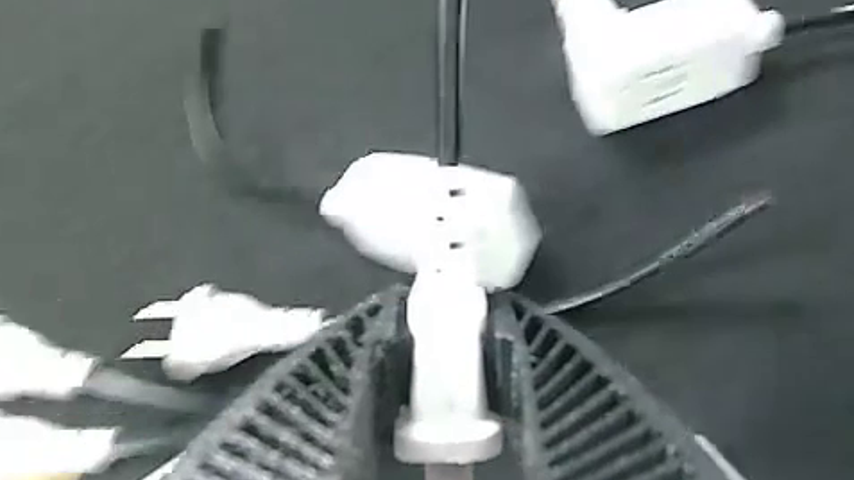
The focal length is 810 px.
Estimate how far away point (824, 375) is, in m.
0.189
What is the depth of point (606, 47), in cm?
22.5
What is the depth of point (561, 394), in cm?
10.8
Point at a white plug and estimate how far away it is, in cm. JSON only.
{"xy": [652, 61], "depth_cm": 22.3}
